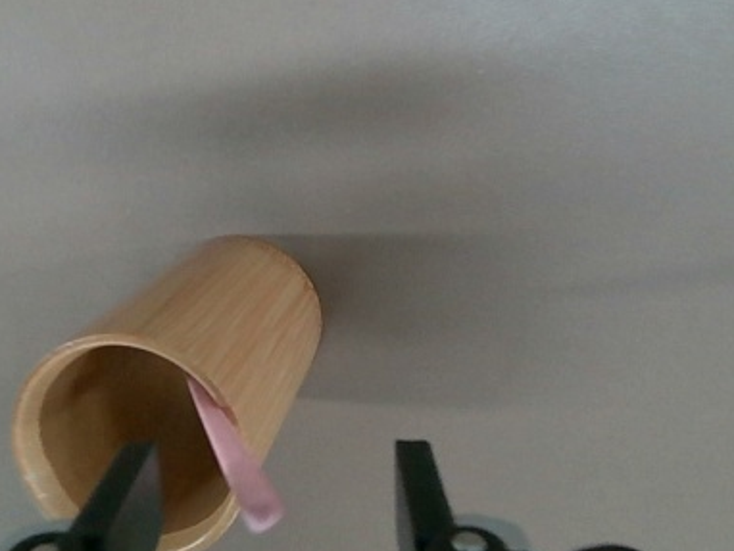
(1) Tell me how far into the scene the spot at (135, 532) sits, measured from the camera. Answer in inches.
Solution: around 5.7in
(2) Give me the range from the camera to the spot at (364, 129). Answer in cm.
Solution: around 32.7cm
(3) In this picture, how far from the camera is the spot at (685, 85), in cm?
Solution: around 30.5cm
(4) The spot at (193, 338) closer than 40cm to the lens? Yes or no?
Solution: yes
